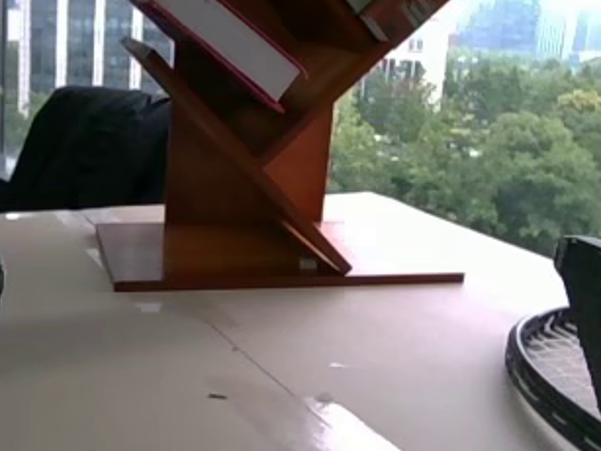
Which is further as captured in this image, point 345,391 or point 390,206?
point 390,206

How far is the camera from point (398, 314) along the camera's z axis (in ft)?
1.815

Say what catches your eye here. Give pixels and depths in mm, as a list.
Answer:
- bookshelf (261,171): 558 mm
- book (214,30): 492 mm

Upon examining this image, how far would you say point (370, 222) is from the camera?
750mm

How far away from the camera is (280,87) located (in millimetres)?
536

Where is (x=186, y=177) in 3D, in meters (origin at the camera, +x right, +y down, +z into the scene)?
(-0.098, -0.041, 0.658)

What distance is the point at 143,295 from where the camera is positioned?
1.774ft

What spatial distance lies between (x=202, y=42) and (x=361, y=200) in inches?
14.34

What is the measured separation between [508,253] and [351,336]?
247mm

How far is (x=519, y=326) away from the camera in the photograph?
47.9 cm

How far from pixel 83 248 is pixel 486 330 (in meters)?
0.320

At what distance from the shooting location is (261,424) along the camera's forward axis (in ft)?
1.272

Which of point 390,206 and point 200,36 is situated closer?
point 200,36

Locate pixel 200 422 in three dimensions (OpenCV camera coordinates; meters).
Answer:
(-0.050, 0.096, 0.383)

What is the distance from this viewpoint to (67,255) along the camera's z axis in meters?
0.603

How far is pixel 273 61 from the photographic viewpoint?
524mm

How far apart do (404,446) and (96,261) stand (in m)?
0.312
